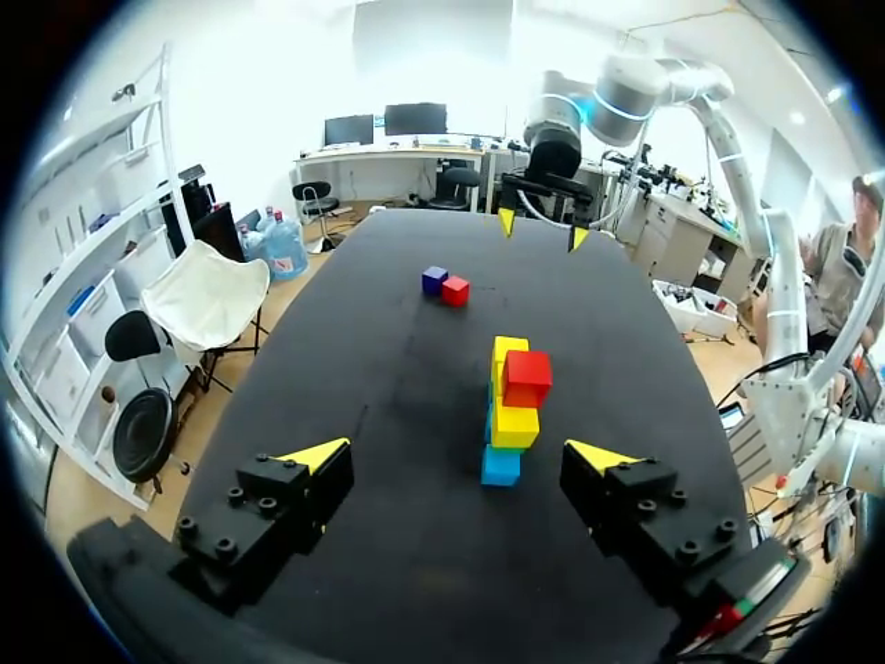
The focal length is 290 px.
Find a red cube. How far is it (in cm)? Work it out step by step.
Position in the image: (527, 367)
Edge pixels: (525, 407), (528, 352)
Span in the image = sqrt((528 - 525)^2 + (407 - 352)^2) = 55 px
Actual span: about 4.1 cm
Depth = focal length * actual span / span in the image = 290 * 4.1 / 55 = 21.6 cm
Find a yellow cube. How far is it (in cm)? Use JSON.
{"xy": [515, 425], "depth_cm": 19.8}
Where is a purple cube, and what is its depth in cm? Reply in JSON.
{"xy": [434, 275], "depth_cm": 44.1}
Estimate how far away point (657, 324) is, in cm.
44.1
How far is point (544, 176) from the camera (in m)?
0.360
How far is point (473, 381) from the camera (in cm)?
34.0
